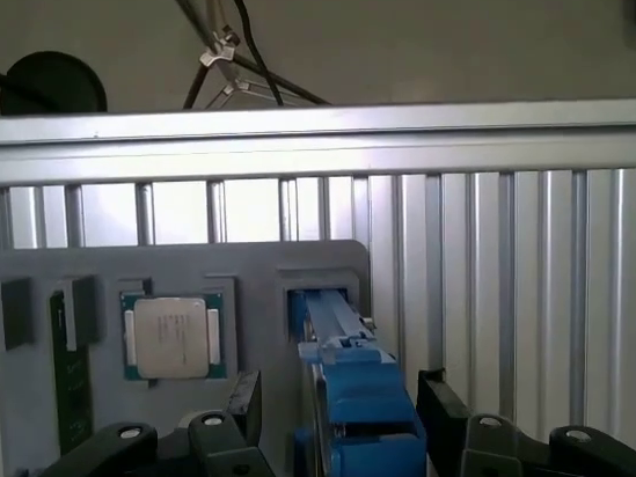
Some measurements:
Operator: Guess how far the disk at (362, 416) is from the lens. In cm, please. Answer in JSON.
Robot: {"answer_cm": 10.6}
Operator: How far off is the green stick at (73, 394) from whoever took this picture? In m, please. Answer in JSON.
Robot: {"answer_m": 0.231}
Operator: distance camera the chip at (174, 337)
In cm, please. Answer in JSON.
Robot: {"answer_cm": 23.5}
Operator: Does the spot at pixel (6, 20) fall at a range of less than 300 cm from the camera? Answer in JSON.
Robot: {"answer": true}
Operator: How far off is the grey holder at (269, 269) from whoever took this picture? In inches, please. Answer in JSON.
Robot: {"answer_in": 9.9}
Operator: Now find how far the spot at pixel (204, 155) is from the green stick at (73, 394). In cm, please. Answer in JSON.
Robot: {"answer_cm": 14.5}
